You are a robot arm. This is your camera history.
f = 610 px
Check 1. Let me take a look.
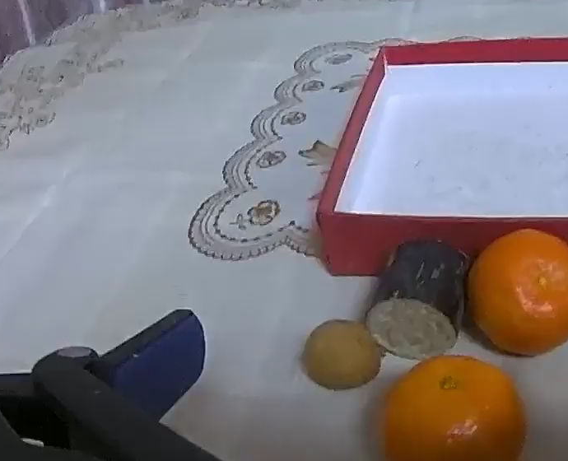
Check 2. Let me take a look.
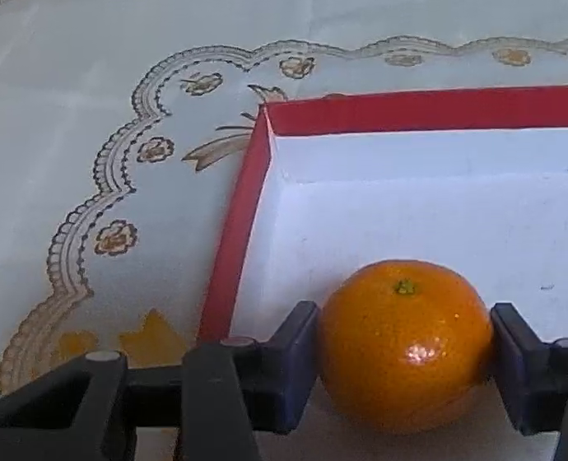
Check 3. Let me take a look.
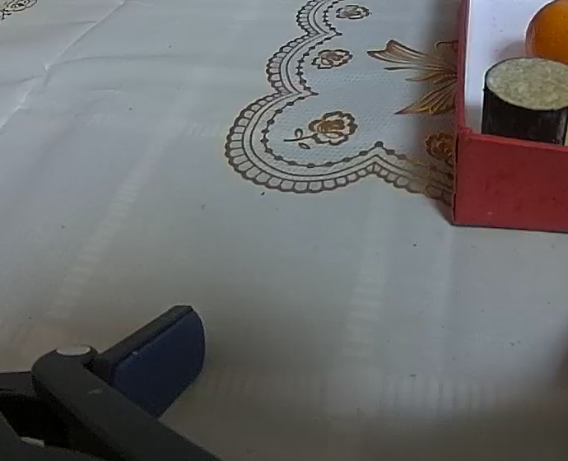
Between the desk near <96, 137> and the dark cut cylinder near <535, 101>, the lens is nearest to the dark cut cylinder.
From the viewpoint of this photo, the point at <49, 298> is 17.9 cm away.
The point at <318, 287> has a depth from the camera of 17.1 cm.
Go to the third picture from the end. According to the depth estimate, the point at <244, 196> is 33.6 cm from the camera.
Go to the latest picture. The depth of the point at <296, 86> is 25.1 cm.
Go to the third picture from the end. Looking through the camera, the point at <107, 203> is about 35.8 cm away.
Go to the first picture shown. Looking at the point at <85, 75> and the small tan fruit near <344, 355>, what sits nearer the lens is the small tan fruit near <344, 355>.
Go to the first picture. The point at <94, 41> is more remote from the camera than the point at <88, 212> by 29.1 cm.
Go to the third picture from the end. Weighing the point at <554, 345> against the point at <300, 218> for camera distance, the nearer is the point at <554, 345>.
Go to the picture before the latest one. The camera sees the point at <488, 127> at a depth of 20.1 cm.
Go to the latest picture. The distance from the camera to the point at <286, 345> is 15.7 cm.
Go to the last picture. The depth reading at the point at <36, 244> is 19.8 cm.
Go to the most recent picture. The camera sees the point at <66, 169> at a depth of 22.8 cm.
